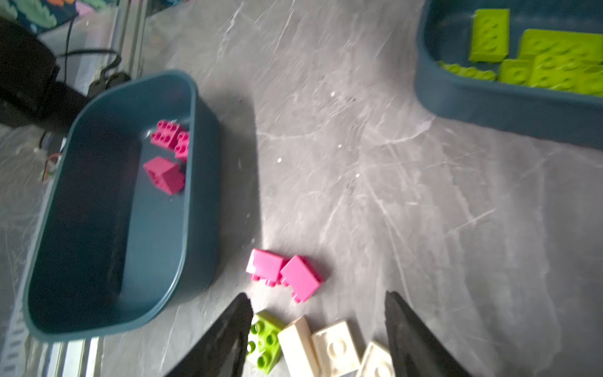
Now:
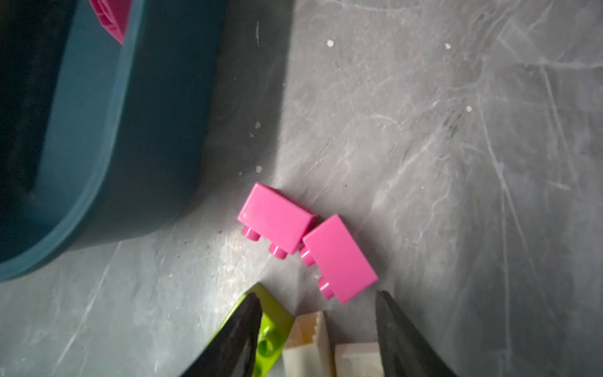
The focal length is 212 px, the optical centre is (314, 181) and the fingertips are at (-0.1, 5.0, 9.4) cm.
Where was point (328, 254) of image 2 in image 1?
[294, 276]
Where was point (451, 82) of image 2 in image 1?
[345, 164]
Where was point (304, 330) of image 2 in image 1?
[291, 325]
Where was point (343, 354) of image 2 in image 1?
[316, 333]
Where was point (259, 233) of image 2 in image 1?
[259, 276]
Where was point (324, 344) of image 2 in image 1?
[305, 331]
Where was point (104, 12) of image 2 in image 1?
[157, 179]
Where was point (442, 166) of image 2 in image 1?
[351, 210]
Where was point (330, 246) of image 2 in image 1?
[294, 271]
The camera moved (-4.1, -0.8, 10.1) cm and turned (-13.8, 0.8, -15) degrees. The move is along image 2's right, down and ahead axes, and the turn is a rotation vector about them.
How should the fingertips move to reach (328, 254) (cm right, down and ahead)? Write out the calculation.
Match in image 1: (294, 276)
Lens distortion: small
Corrected for the turn = (294, 276) rotated by (13.8, -0.8, 15) degrees = (277, 212)
Shift in x = 277 - 328 = -51 px
Pixels from centre = 277 - 314 = -37 px
Depth = (focal length * move right - pixels from centre * move ahead) / shift = (212 * (-4.1) - (-37) * 10.1) / (-51) = (-869.2 - (-373.7)) / (-51) = -495.5 / (-51) = 9.7 cm
Right of the camera: about 0.6 cm
Down from the camera: about 3.1 cm
Offset = (right, down, depth) - fingertips = (0.6, 3.1, 9.7) - (-0.1, 5.0, 9.4) = (0.7, -1.9, 0.3) cm
Is that point where the fingertips would close? maybe
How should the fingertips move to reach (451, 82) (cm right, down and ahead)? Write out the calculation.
Match in image 1: (345, 164)
Lens distortion: small
Corrected for the turn = (345, 164) rotated by (13.8, -0.8, 15) degrees = (354, 120)
Shift in x = 354 - 451 = -97 px
Pixels from centre = 354 - 314 = 40 px
Depth = (focal length * move right - pixels from centre * move ahead) / shift = (212 * (-4.1) - 40 * 10.1) / (-97) = (-869.2 - 404) / (-97) = -1273.2 / (-97) = 13.1 cm
Right of the camera: about 8.4 cm
Down from the camera: about -5.8 cm
Offset = (right, down, depth) - fingertips = (8.4, -5.8, 13.1) - (-0.1, 5.0, 9.4) = (8.5, -10.8, 3.7) cm
Is that point where the fingertips would close? no
